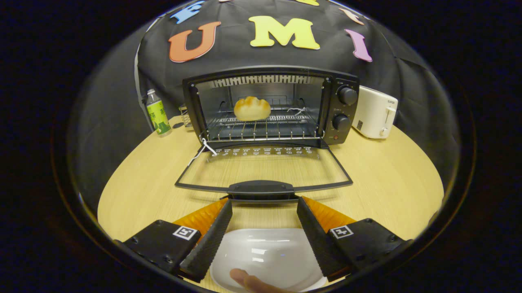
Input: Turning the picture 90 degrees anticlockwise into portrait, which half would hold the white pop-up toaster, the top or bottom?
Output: top
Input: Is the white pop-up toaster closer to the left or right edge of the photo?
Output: right
